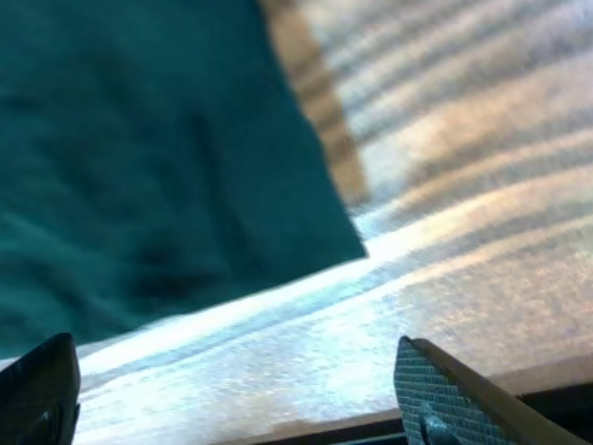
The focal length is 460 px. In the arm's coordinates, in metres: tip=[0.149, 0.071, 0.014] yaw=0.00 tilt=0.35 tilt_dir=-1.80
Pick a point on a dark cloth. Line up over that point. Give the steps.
Dark cloth: at (63, 181)
Where the gripper would land: (256, 251)
Offset right in the picture ≈ -0.044 m
Offset up in the picture ≈ 0.019 m
Picture right, in the arm's axes = (cos(yaw), sin(yaw)) = (cos(0.00), sin(0.00)) = (1.000, 0.000)
Picture up, in the arm's axes = (-sin(yaw), cos(yaw)) = (0.000, 1.000)
Move = offset right × picture right + offset up × picture up = -0.044 × (1.000, 0.000) + 0.019 × (0.000, 1.000) = (-0.044, 0.019) m
New position = tip + move = (0.149, 0.071) + (-0.044, 0.019) = (0.105, 0.090) m
Distance to move = √((-0.044)² + 0.019²) = 0.048 m
Lined up already (within 0.02 m)? 0.048 ≥ 0.02, so no
